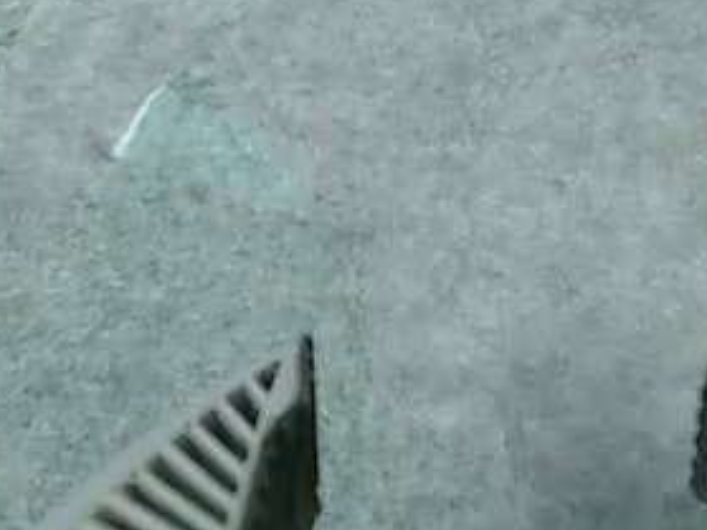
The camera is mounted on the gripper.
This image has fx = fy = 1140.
[request] How far away does the surface at x=300, y=92 sit from the point where this was shot? A rough figure will do.
[reply] 9 inches
[request] Measure how far the surface at x=26, y=323 and the surface at x=558, y=437 are from each other. A rough figure will do.
[reply] 4 inches
[request] Of the two, the surface at x=558, y=437 and the surface at x=457, y=13, which is closest to the camera?
[reply] The surface at x=558, y=437
[request] From where this photo was taken, how far away is the surface at x=378, y=505? A rough figure will do.
[reply] 8 inches
[request] Depth estimate for the surface at x=87, y=186, please. A rough figure will do.
[reply] 9 inches
[request] Distance of the surface at x=274, y=315 from the lens? A rough figure will do.
[reply] 8 inches
[request] What's the camera depth reading for the surface at x=26, y=323? A rough figure will do.
[reply] 9 inches
